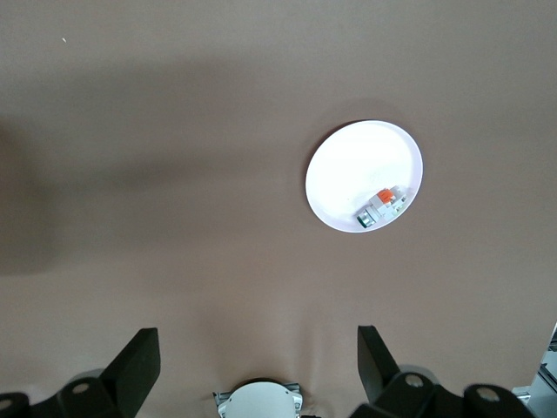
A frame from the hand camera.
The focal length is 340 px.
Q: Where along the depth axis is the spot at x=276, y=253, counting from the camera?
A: 58.5 cm
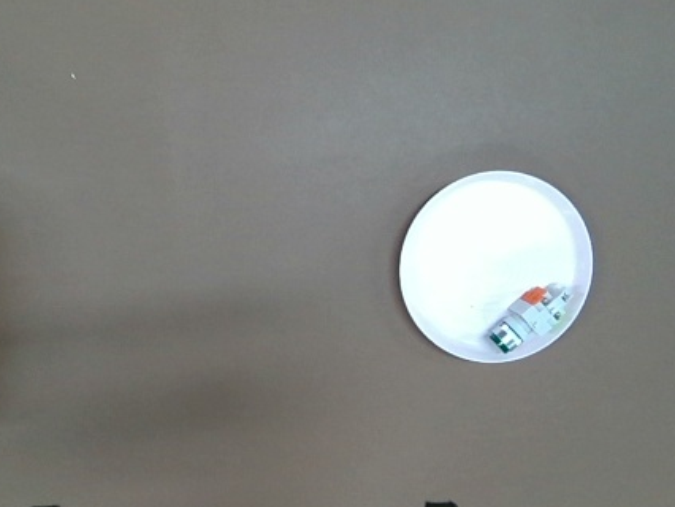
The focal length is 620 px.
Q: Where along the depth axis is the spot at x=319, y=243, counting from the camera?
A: 60.4 cm
